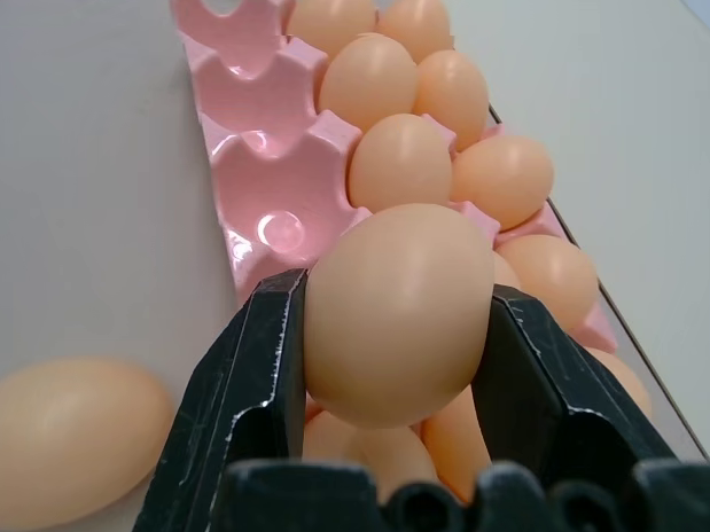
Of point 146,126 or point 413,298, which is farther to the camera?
point 146,126

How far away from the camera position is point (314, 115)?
185 mm

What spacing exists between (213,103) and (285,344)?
0.138 metres

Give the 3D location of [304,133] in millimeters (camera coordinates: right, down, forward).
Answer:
(-18, -48, 165)

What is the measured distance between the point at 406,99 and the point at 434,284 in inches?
4.94

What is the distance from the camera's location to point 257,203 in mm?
164

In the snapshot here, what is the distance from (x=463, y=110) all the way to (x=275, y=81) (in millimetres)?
82

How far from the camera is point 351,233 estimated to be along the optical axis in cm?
9.2

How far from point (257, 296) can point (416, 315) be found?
0.029m

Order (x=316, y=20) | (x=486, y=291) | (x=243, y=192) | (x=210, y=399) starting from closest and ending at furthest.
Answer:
1. (x=210, y=399)
2. (x=486, y=291)
3. (x=243, y=192)
4. (x=316, y=20)

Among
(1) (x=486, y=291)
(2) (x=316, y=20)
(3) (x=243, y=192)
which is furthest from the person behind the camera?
(2) (x=316, y=20)

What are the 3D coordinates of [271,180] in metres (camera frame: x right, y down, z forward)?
(-0.031, -0.031, 0.166)

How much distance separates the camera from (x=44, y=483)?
0.098 metres

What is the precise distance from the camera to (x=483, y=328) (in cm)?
8.3

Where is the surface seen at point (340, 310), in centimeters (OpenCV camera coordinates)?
(-0.3, 0.8, 8.1)

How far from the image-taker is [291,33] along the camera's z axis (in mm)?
203

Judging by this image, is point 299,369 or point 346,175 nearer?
point 299,369

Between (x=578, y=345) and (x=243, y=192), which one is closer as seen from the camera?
(x=578, y=345)

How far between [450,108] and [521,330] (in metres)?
0.146

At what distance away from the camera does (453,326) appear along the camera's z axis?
80mm

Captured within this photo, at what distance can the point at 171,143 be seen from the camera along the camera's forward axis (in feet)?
0.613

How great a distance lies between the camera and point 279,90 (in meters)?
0.188
